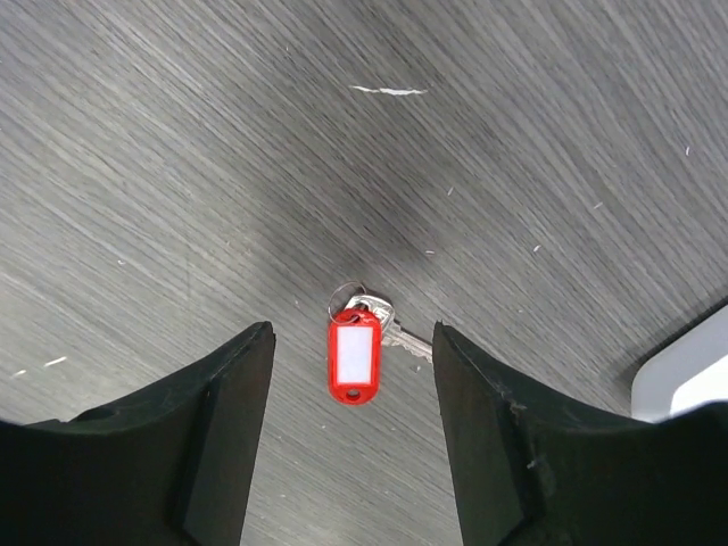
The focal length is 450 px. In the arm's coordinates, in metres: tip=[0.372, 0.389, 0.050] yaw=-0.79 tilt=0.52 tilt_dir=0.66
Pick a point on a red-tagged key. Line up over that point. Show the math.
Red-tagged key: pixel (355, 330)
Where the gripper would land: (346, 292)
Offset right in the image ≈ 0.004 m
Offset up in the image ≈ -0.015 m
Image right, in the arm's axes = (cos(yaw), sin(yaw)) = (cos(-0.79), sin(-0.79)) = (0.704, -0.710)
Image up, in the arm's axes = (-sin(yaw), cos(yaw)) = (0.710, 0.704)
Move = offset right × image right + offset up × image up = 0.004 × (0.704, -0.710) + (-0.015) × (0.710, 0.704) = (-0.008, -0.013) m
Target = tip + move = (0.372, 0.389) + (-0.008, -0.013) = (0.364, 0.376) m
Length of the move = √((-0.008)² + (-0.013)²) = 0.015 m
Lined up already (within 0.02 m)? 0.015 < 0.02, so yes
